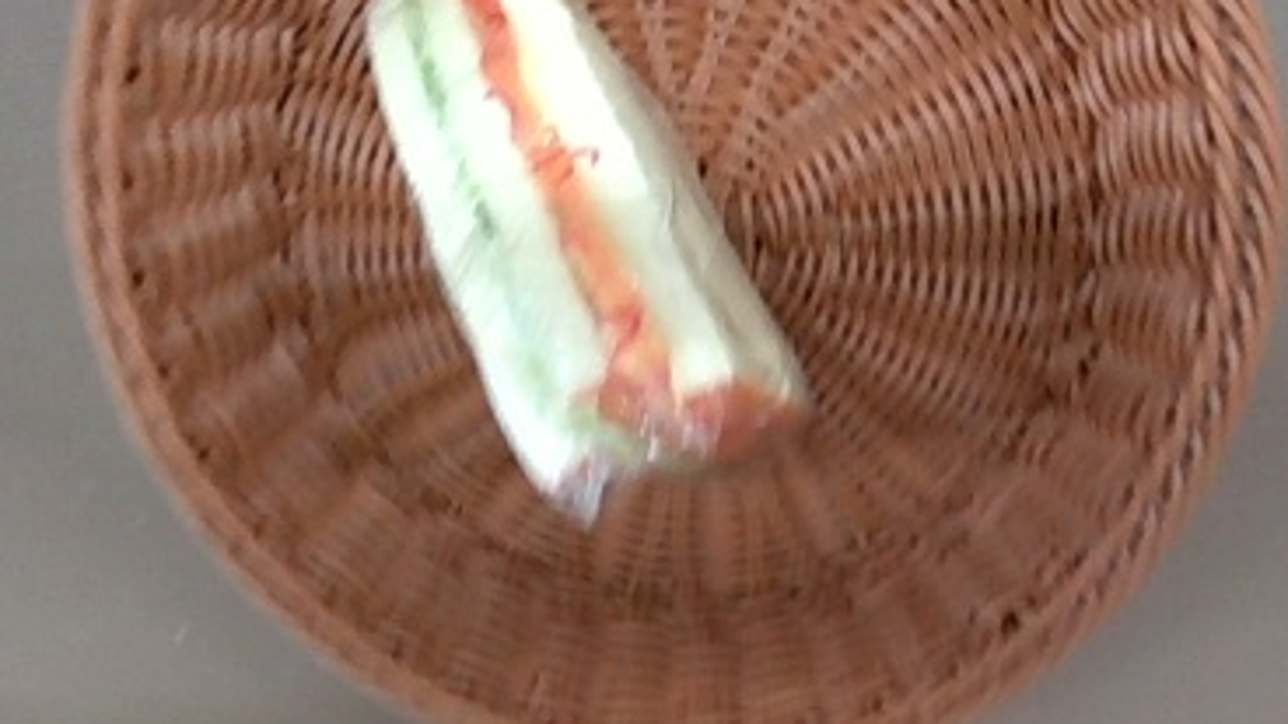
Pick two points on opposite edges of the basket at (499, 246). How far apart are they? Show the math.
Physical size ≈ 28.7 cm
Endpoints: (78, 246), (1279, 246)
Apparent size = 1279 − 78 = 1201 px
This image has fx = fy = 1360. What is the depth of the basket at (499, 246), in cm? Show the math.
Depth = focal length × physical size ÷ apparent size = 1360 × 28.7 ÷ 1201 = 32.5 cm
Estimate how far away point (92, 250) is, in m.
0.327
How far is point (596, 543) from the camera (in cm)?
39.9
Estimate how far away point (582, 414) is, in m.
0.266
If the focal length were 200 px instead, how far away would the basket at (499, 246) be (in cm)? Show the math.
Depth = focal length × physical size ÷ apparent size = 200 × 28.7 ÷ 1201 = 4.8 cm
